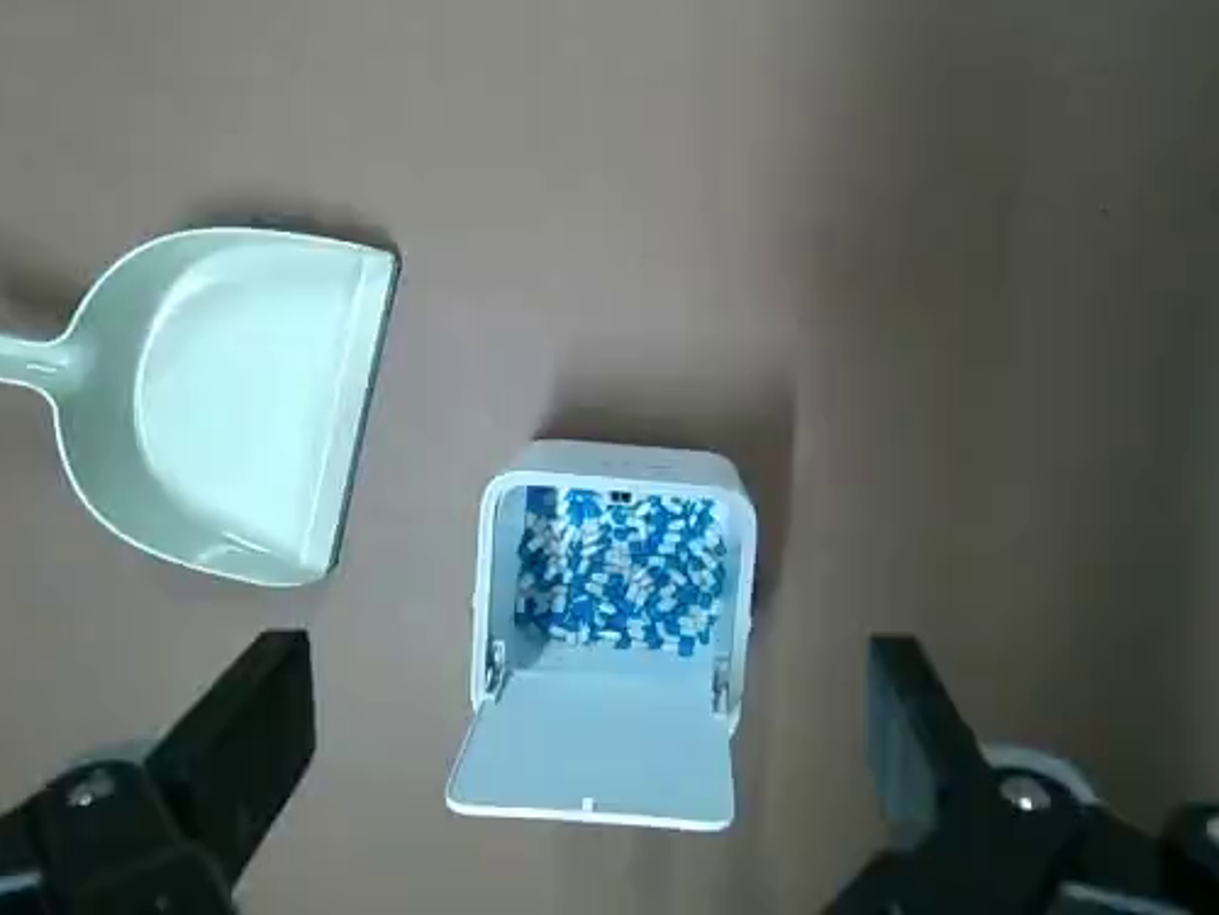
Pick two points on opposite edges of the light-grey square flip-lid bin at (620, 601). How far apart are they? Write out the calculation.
Real size ≈ 14.8 cm
Edge pixels: (475, 622), (747, 648)
Size in the image = √((747 − 475)² + (648 − 622)²) = 273 px
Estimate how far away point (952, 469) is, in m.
0.62
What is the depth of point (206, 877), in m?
0.07
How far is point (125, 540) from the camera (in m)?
0.64
